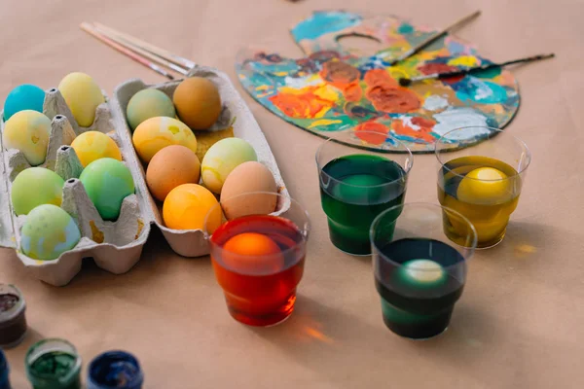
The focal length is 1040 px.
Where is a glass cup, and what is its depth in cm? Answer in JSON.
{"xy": [419, 267], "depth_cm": 76.8}
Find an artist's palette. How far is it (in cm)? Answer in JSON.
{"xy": [376, 85], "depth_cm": 108.0}
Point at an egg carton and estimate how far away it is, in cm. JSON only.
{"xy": [226, 119], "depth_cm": 101.8}
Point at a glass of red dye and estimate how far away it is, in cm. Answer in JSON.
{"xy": [260, 256], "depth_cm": 76.0}
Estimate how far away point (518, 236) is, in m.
0.887
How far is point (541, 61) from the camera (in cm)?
113.4
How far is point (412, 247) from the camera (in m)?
0.803
